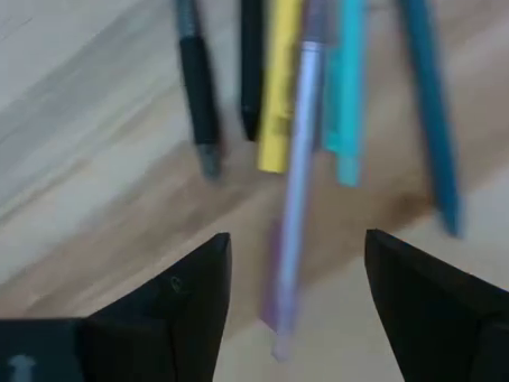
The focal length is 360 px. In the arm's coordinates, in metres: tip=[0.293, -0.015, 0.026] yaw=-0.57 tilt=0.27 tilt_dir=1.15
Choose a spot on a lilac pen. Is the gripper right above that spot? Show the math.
Lilac pen: pixel (292, 170)
Where the gripper would land: (292, 225)
Gap right in the picture ~ 0.000 m
Gap up in the picture ~ 0.022 m
Picture right, in the arm's axes = (cos(yaw), sin(yaw)) = (cos(-0.57), sin(-0.57)) = (0.842, -0.540)
Picture up, in the arm's axes = (-sin(yaw), cos(yaw)) = (0.540, 0.842)
Move = gap right * picture right + gap up * picture up = 0.000 * (0.842, -0.540) + 0.022 * (0.540, 0.842) = (0.012, 0.019) m
New position = tip + move = (0.293, -0.015) + (0.012, 0.019) = (0.305, 0.004) m
Distance to move = sqrt(0.012**2 + 0.019**2) = 0.022 m
Lined up (within 0.02 m)? 0.022 >= 0.02, so no
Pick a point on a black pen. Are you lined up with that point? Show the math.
Black pen: pixel (196, 85)
Where the gripper would land: (292, 225)
Gap right in the picture ~ -0.036 m
Gap up in the picture ~ 0.055 m
Picture right, in the arm's axes = (cos(yaw), sin(yaw)) = (cos(-0.57), sin(-0.57)) = (0.842, -0.540)
Picture up, in the arm's axes = (-sin(yaw), cos(yaw)) = (0.540, 0.842)
Move = gap right * picture right + gap up * picture up = -0.036 * (0.842, -0.540) + 0.055 * (0.540, 0.842) = (-0.001, 0.066) m
New position = tip + move = (0.293, -0.015) + (-0.001, 0.066) = (0.292, 0.051) m
Distance to move = sqrt((-0.001)**2 + 0.066**2) = 0.066 m
Lined up (within 0.02 m)? 0.066 >= 0.02, so no
